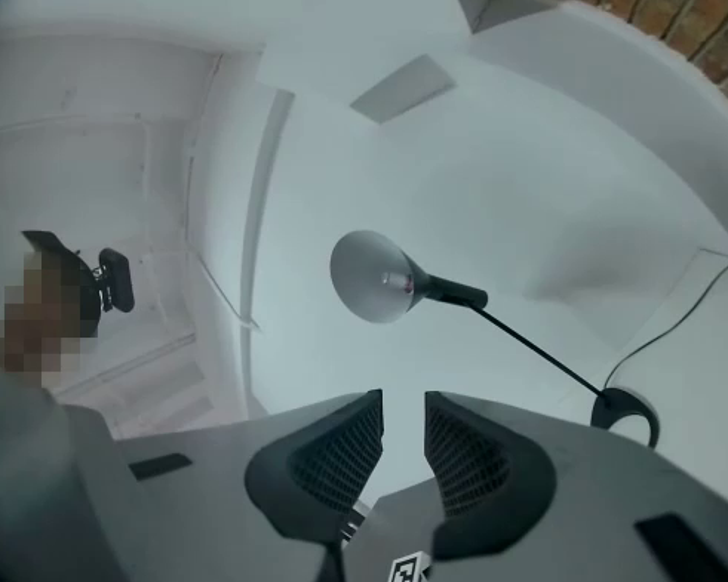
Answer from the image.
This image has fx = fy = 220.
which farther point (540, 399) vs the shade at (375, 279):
point (540, 399)
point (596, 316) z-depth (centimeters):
32
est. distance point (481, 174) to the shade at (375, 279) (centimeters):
34
